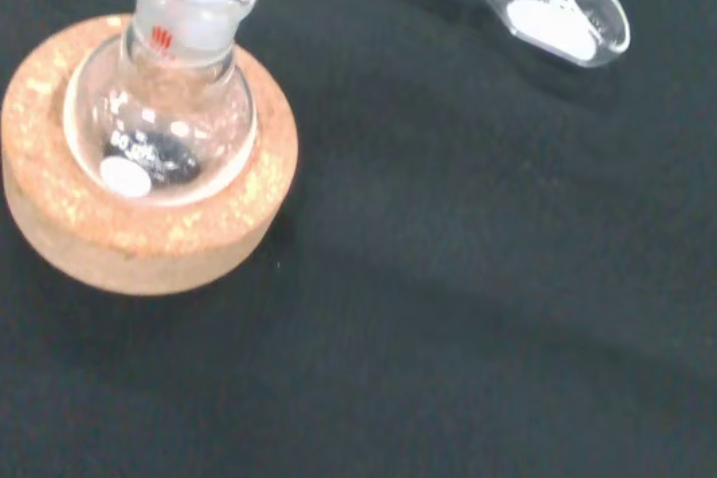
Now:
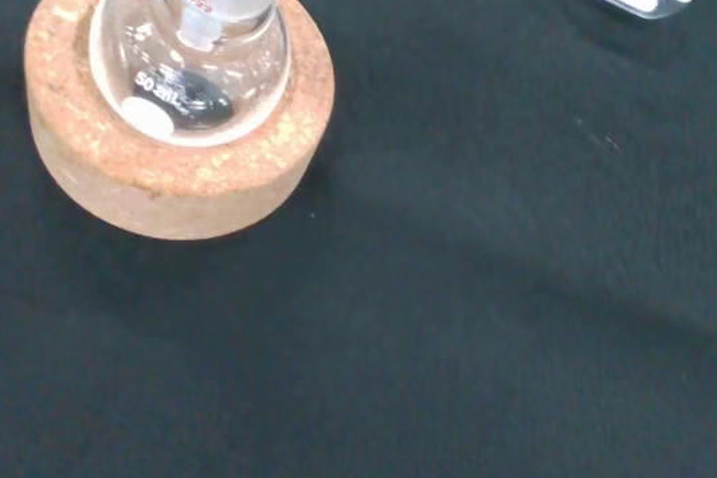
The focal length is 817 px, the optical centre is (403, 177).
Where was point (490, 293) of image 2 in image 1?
[449, 331]
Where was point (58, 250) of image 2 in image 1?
[36, 310]
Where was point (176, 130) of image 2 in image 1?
[150, 191]
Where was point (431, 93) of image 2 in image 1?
[387, 143]
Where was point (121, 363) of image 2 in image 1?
[100, 416]
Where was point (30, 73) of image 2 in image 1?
[6, 144]
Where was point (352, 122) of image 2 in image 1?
[313, 174]
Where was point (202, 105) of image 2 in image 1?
[173, 166]
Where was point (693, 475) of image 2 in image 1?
out of view
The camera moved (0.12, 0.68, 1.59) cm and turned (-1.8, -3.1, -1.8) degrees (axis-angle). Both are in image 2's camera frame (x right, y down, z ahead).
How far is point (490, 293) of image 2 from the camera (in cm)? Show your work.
Same point in image 1: (449, 331)
Lens distortion: small
Without the rotation = (449, 331) rotated by (1.8, 3.1, 1.8) degrees = (489, 307)
Parallax in y = 307 - 293 = 14 px
Pixels from centre = 307 - 177 = 130 px
Depth = (focal length * move down - pixels from centre * move ahead) / parallax = (817 * 0.68 - 130 * 1.59) / 14 = (555.56 - 206.7) / 14 = 348.86 / 14 = 24.9 cm
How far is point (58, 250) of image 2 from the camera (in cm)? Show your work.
Same point in image 1: (36, 310)
Lens distortion: small
Without the rotation = (36, 310) rotated by (1.8, 3.1, 1.8) degrees = (86, 271)
Parallax in x = 86 - 58 = 28 px
Pixels from centre = 86 - 403 = -317 px
Depth = (focal length * move right - pixels from centre * move ahead) / parallax = (817 * 0.12 - (-317) * 1.59) / 28 = (98.04 - (-504.03)) / 28 = 602.07 / 28 = 21.5 cm
